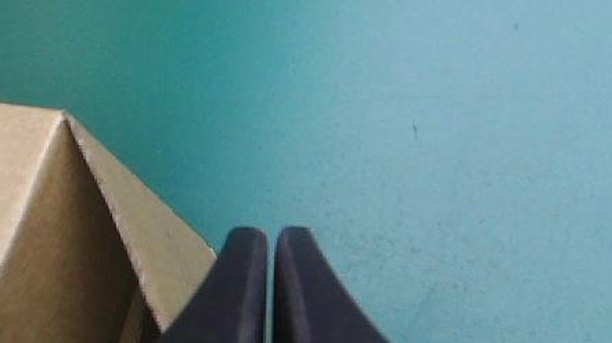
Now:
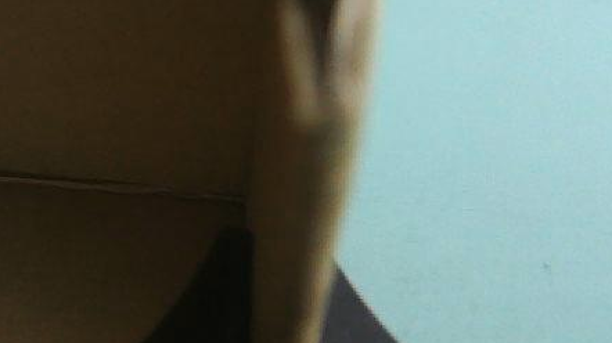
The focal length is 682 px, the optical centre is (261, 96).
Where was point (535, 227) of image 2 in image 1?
[423, 106]
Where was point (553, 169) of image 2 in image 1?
[441, 60]
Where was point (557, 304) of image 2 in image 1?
[433, 155]
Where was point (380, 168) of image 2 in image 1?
[319, 86]
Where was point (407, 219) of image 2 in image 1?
[336, 118]
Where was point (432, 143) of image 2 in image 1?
[355, 60]
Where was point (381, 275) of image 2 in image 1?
[319, 158]
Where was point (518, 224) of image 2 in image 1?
[411, 107]
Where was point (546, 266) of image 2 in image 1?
[428, 131]
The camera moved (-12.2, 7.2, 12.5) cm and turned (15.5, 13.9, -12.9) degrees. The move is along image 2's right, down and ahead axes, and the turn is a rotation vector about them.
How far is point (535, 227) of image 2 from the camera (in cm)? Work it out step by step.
In image 1: (423, 106)
Lens distortion: small
Without the rotation = (423, 106) rotated by (-15.5, -13.9, 12.9) degrees = (231, 311)
Parallax in x = 231 - 535 = -304 px
Pixels from centre = 231 - 261 = -30 px
Depth = (focal length · move right - pixels from centre · move ahead) / parallax = (682 · (-12.2) - (-30) · 12.5) / (-304) = (-8320.4 - (-375)) / (-304) = -7945.4 / (-304) = 26.1 cm
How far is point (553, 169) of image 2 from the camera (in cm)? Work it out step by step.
In image 1: (441, 60)
Lens distortion: small
Without the rotation = (441, 60) rotated by (-15.5, -13.9, 12.9) degrees = (257, 267)
Parallax in x = 257 - 553 = -296 px
Pixels from centre = 257 - 261 = -4 px
Depth = (focal length · move right - pixels from centre · move ahead) / parallax = (682 · (-12.2) - (-4) · 12.5) / (-296) = (-8320.4 - (-50)) / (-296) = -8270.4 / (-296) = 27.9 cm
